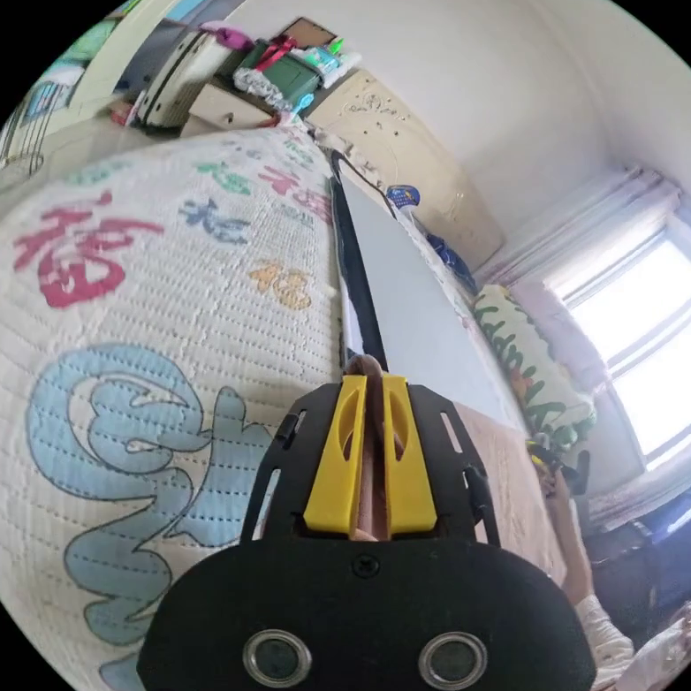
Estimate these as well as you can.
<question>For this image, determine the depth of the spot at <577, 353>.
1) 1101mm
2) 622mm</question>
<answer>1) 1101mm</answer>
<question>Find the depth of the spot at <497, 273>.
1) 2396mm
2) 4592mm</question>
<answer>1) 2396mm</answer>
<question>What distance separates the spot at <487, 393> from the camera?
1) 1330mm
2) 643mm</question>
<answer>2) 643mm</answer>
<question>What is the distance between the spot at <189, 474> and the spot at <577, 353>, measured point to point?
1) 1808mm
2) 3657mm</question>
<answer>1) 1808mm</answer>
